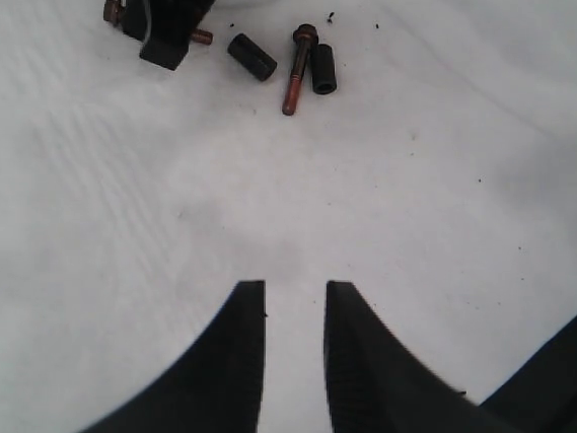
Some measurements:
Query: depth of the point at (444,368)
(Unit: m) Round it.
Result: ~0.33 m
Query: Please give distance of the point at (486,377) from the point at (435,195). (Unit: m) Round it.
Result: ~0.13 m
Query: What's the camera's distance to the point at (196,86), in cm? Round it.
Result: ~36 cm
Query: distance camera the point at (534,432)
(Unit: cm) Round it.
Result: ~33 cm
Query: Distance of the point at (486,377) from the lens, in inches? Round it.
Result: ~13 in
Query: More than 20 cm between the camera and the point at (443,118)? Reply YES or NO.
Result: YES
